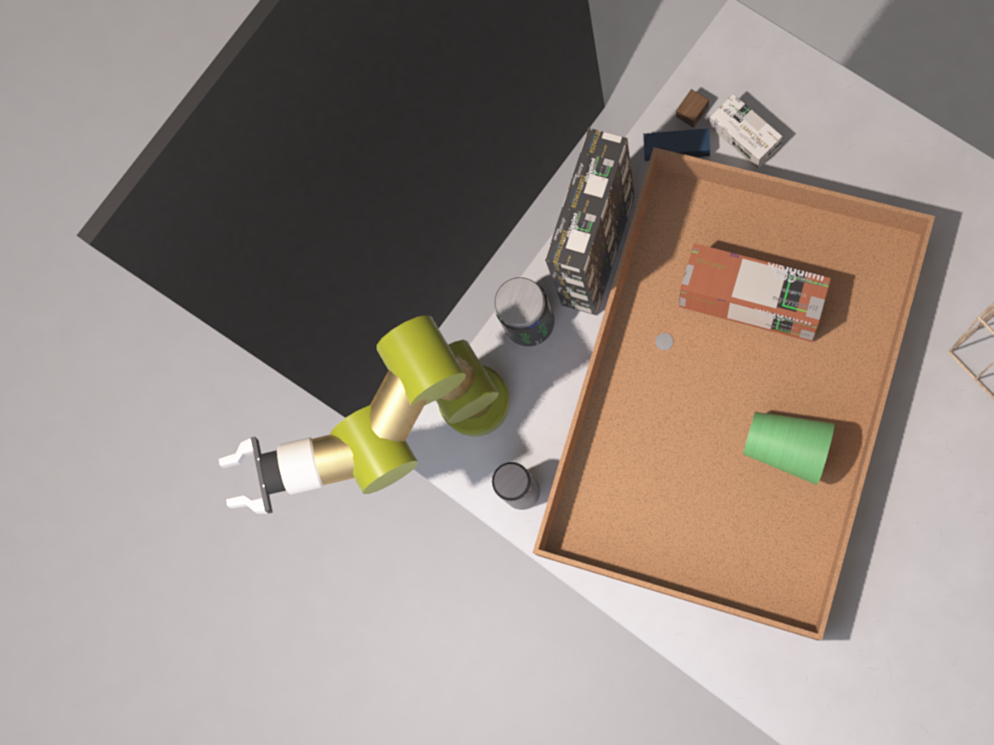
Query: I want to know how far the cup @ (790,444) is from the camera. In feet, please.
Result: 6
Query: What's the depth of the coin @ (664,341) in this frame? In feet, please.
Result: 7
Query: Verify: the surface at (692,382) has smaller depth from the camera than the surface at (677,686).
Result: yes
Query: Tell me the distance from the viewpoint to the surface at (746,502). In feet, please.
Result: 7
Query: In this picture, how far from the camera is the box @ (591,222)? In feet, please.
Result: 6
Query: please estimate depth for the surface at (676,378)
In feet, please.
Result: 7
Query: What distance separates the surface at (889,259) from the camera? In feet, please.
Result: 7
